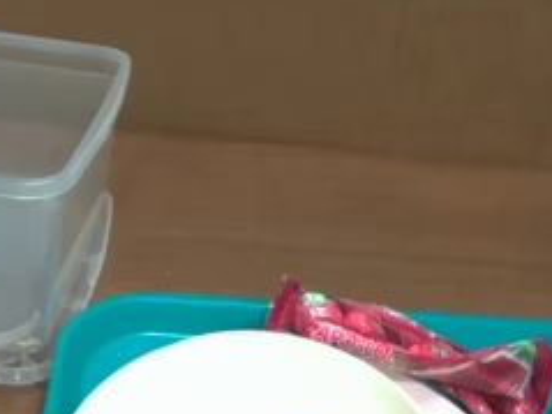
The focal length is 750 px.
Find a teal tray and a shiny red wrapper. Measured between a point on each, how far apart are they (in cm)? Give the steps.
Teal tray: pixel (128, 327), depth ≈ 37.9 cm
Shiny red wrapper: pixel (497, 378), depth ≈ 33.0 cm
Difference in the image plane ≈ 16.8 cm
Depth difference = 37.9 - 33.0 = 4.9 cm
Straight-line distance = √(difference in the image plane² + depth difference²) = √(16.8² + 4.9²) = 17.5 cm
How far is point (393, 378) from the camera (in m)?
0.333
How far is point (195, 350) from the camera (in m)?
0.317
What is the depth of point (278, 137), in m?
0.620
